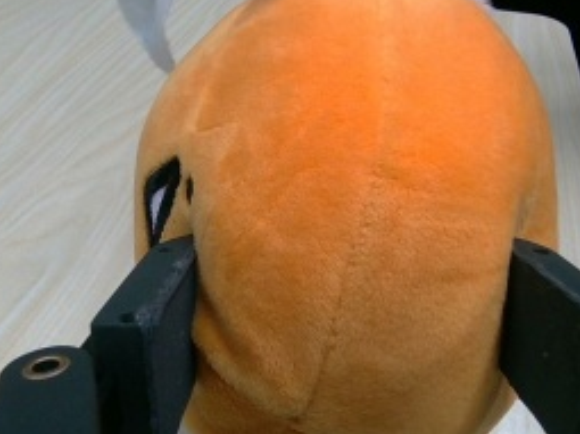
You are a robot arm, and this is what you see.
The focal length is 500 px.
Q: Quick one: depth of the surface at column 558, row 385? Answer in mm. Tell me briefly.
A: The surface at column 558, row 385 is at a depth of 68 mm.
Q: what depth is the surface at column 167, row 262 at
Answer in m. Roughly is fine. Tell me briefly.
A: The z-distance from the camera to the surface at column 167, row 262 is 0.08 m.
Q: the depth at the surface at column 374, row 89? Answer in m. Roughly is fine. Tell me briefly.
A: The surface at column 374, row 89 has a depth from the camera of 0.07 m.
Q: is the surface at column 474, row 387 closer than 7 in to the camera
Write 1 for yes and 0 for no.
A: 1
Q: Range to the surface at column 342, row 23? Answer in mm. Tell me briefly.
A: The surface at column 342, row 23 is at a depth of 79 mm.
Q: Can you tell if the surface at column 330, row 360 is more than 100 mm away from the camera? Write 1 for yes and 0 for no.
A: 0
